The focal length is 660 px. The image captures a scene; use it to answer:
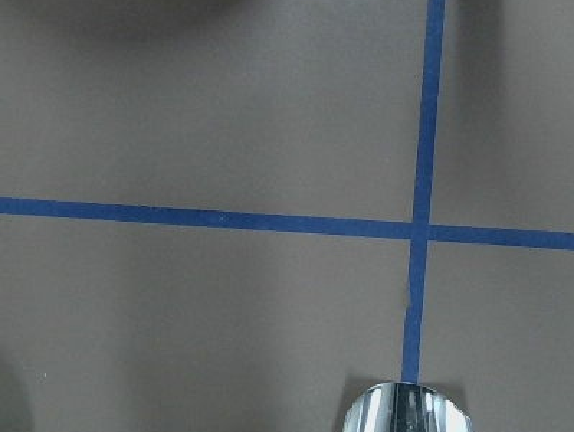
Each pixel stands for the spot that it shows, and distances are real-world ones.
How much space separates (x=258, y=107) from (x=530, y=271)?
18.8cm

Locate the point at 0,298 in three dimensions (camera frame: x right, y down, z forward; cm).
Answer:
(-17.5, 5.1, 40.9)

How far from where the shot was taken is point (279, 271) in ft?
1.301

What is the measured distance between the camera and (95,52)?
0.412m

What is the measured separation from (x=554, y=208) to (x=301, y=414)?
0.192 m

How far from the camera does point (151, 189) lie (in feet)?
1.329

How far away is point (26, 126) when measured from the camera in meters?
0.413

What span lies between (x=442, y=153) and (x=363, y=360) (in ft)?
0.431

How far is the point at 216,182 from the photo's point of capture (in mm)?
403

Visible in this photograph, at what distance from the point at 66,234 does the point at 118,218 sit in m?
0.033

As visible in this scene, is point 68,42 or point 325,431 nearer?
point 325,431

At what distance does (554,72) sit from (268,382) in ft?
0.815

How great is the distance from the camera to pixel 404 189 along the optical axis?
1.292 feet

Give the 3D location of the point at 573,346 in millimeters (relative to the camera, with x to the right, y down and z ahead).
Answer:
(167, 76, 381)

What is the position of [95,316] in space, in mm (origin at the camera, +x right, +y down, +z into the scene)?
(-116, 61, 404)

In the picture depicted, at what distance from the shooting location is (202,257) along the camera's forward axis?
1.314 ft

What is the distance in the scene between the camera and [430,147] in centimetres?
39.4

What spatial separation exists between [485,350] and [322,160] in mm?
148

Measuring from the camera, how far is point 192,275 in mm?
400
